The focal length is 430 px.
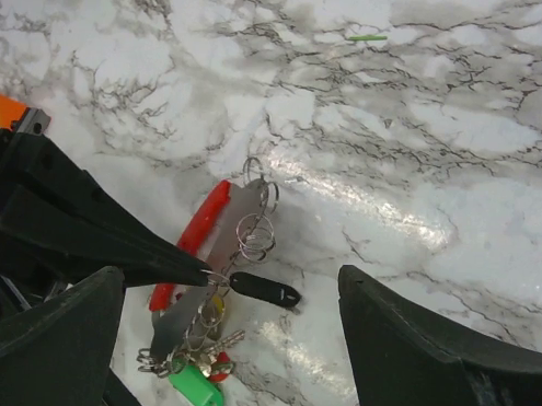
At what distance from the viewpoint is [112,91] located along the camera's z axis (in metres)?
0.43

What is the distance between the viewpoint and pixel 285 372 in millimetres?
282

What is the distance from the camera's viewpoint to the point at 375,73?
0.30 m

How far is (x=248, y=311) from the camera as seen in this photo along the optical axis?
304mm

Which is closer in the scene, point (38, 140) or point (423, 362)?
point (423, 362)

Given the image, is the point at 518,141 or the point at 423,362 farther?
the point at 518,141

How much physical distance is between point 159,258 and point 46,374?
0.504 ft

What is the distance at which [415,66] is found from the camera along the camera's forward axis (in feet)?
0.96

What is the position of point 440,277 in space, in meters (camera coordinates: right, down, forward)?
(0.099, 0.044, 0.255)

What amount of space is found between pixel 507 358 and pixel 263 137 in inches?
10.93

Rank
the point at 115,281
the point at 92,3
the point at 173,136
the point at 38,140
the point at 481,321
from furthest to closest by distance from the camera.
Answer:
the point at 92,3, the point at 173,136, the point at 481,321, the point at 38,140, the point at 115,281

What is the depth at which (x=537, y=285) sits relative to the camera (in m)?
0.23

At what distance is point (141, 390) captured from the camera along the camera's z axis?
0.33 m

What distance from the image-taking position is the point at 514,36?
27.1 cm

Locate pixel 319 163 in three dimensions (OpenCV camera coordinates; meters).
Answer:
(0.034, -0.028, 0.308)

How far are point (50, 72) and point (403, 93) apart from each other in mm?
400

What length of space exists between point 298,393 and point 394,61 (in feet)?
0.76

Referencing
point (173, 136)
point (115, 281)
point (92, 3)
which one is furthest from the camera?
point (92, 3)

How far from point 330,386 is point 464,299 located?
9.7 cm

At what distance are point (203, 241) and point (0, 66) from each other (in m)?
0.45

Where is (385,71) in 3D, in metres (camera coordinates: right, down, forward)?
(0.078, -0.090, 0.302)

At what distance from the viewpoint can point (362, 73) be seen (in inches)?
12.19

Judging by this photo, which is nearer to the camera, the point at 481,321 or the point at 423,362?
the point at 423,362
